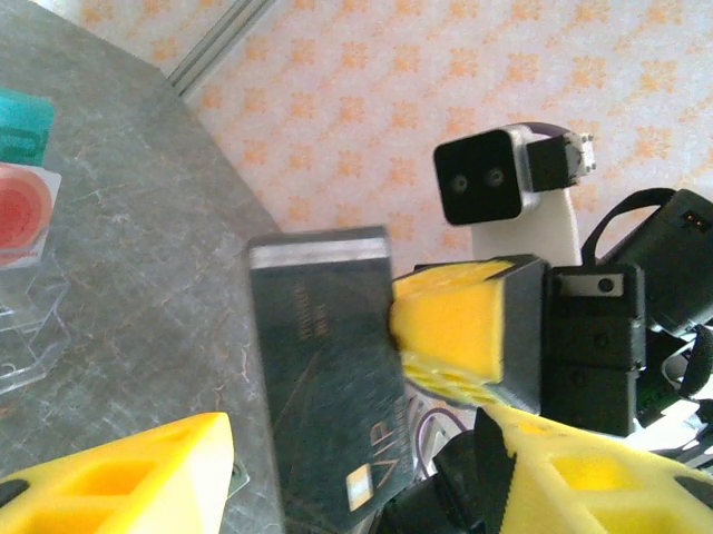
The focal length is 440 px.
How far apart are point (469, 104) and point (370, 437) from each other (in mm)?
687

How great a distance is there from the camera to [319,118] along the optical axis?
2.558 feet

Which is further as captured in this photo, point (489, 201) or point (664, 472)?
point (489, 201)

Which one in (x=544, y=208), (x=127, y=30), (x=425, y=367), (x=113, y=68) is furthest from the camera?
(x=127, y=30)

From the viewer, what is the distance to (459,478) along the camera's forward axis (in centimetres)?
38.5

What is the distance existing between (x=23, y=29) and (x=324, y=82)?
43.1 centimetres

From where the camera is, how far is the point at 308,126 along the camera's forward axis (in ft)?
2.581

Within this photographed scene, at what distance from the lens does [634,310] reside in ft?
0.552

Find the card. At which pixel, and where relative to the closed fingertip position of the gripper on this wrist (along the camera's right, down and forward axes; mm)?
(323, 367), offset (-9, -8, 24)

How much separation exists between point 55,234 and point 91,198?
0.244 ft

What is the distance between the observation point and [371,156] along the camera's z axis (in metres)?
0.757

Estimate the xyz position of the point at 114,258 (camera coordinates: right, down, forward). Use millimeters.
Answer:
(-204, -8, 375)

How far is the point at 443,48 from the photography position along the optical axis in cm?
71.4

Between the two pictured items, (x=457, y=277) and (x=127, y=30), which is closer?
(x=457, y=277)

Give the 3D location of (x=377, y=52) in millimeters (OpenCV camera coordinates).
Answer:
(44, -368, 744)

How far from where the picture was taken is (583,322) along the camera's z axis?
173 millimetres

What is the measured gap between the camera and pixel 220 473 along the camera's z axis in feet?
0.277

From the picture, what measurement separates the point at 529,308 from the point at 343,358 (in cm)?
7.6
